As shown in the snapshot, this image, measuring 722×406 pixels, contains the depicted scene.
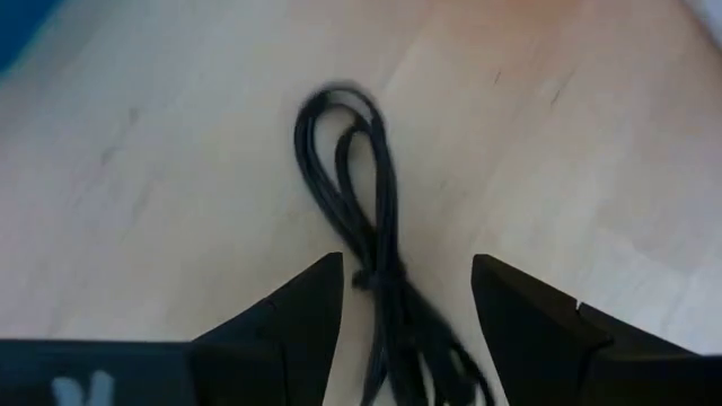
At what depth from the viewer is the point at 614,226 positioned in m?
0.142

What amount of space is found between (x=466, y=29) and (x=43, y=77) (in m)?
0.149

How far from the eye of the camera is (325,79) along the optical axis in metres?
0.132

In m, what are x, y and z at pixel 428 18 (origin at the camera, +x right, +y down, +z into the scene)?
(0.024, -0.072, 0.138)

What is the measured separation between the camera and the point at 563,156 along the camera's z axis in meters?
0.141

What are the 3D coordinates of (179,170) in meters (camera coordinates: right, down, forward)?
(-0.063, -0.012, 0.124)

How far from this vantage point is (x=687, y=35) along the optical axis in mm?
151

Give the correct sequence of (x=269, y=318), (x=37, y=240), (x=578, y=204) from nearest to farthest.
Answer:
(x=269, y=318)
(x=37, y=240)
(x=578, y=204)

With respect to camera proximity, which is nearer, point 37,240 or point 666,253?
point 37,240

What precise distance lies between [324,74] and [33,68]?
9.6 centimetres

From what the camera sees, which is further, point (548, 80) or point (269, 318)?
point (548, 80)

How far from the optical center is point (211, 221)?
0.124m

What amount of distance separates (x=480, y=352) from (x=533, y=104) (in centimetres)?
9.6

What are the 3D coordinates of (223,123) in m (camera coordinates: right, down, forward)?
(-0.049, -0.029, 0.127)

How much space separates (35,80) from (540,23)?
183mm

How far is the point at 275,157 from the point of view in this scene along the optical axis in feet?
0.421

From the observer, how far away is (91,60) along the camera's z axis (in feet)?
0.402

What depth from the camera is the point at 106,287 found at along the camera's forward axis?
0.390ft

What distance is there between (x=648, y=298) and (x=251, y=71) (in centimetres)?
17.4

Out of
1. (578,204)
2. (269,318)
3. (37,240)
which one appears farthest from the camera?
(578,204)

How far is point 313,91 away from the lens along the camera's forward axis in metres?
0.131

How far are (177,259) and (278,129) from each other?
0.184 ft

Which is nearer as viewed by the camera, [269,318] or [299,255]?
[269,318]
